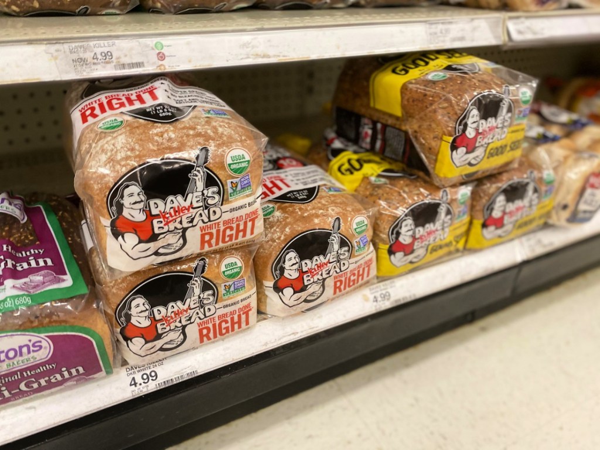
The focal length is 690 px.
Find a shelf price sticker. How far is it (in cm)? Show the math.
Position in the image: (99, 58)
Opposite edges: (47, 52), (148, 57)
Span in the image = √((148 − 47)² + (57 − 52)²) = 101 px
Actual span ≈ 7.2 cm
Distance from the camera = focal length × actual span ÷ span in the image = 690 × 7.2 ÷ 101 = 49.2 cm
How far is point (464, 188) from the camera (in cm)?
69.5
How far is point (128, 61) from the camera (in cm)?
49.8
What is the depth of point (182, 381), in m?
0.588
